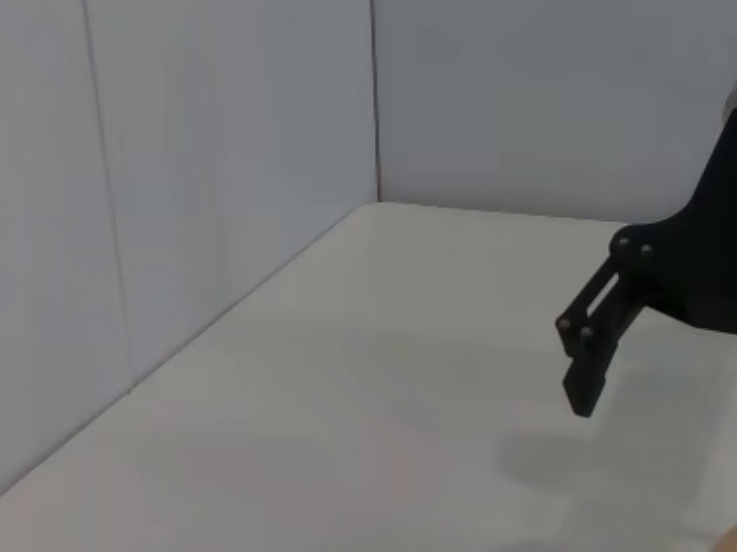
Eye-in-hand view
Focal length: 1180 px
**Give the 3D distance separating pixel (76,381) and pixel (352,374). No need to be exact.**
about 16 cm

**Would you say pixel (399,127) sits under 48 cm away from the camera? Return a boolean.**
false

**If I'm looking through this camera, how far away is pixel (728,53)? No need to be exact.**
about 89 cm

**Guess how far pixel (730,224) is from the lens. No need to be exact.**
about 45 cm

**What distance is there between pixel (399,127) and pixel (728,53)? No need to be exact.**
about 27 cm

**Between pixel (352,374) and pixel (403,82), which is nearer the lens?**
pixel (352,374)

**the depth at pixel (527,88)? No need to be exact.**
about 95 cm

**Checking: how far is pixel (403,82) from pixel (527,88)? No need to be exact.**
about 11 cm

